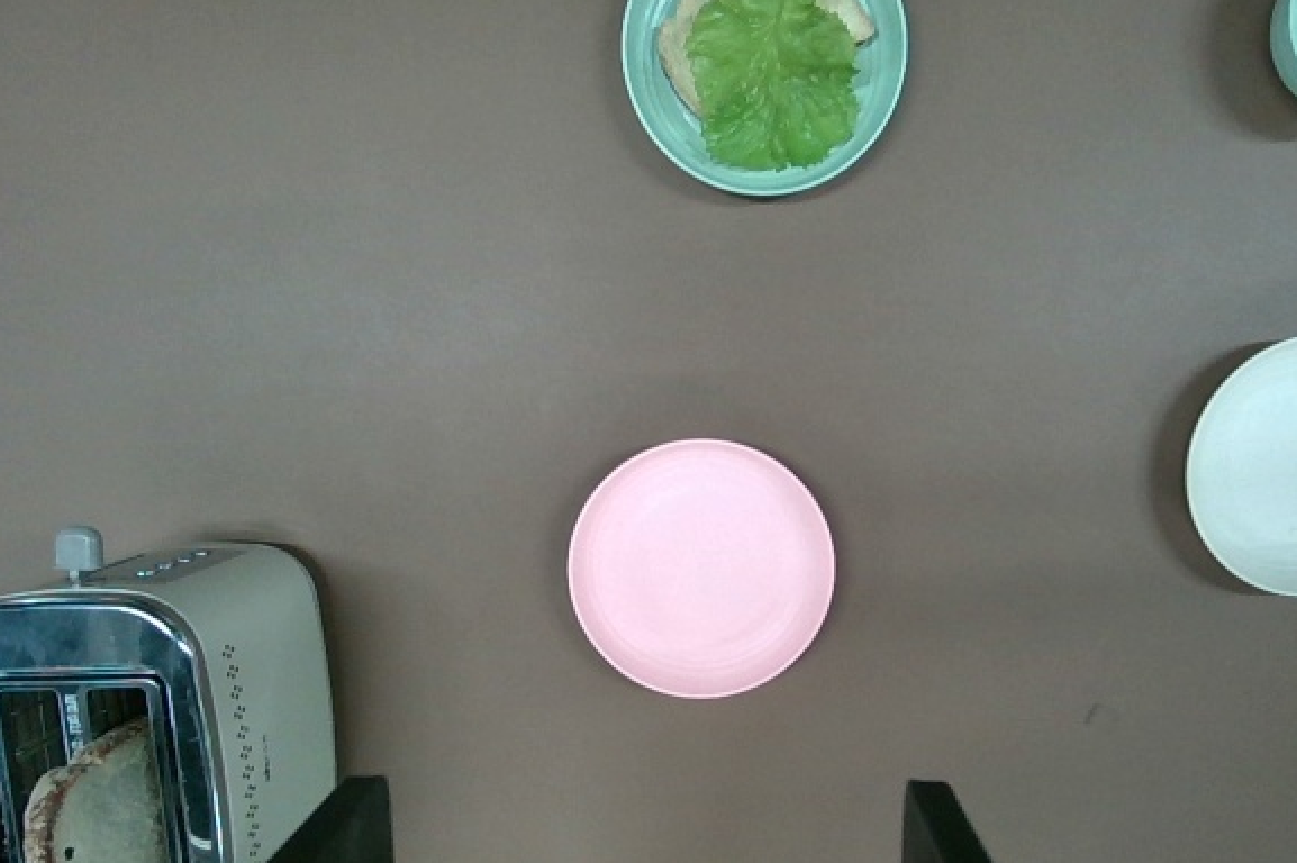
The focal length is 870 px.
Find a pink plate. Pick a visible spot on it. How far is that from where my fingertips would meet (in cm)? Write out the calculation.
Where the fingertips would meet: pixel (646, 833), depth ≈ 16.4 cm
Pink plate: pixel (702, 549), depth ≈ 66.8 cm
Ahead = object depth - fingertip depth = 66.8 - 16.4 = 50.4 cm
Right of the fingertips ≈ 1.1 cm
Down from the fingertips ≈ -2.8 cm
Total distance = √(ahead² + right² + down²) = √(50.4² + 1.1² + (-2.8)²) = 50.5 cm
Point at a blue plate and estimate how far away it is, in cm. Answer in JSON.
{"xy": [882, 61], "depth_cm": 60.4}
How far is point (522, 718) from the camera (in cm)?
69.0
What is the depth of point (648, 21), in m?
0.60
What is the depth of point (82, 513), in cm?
66.3
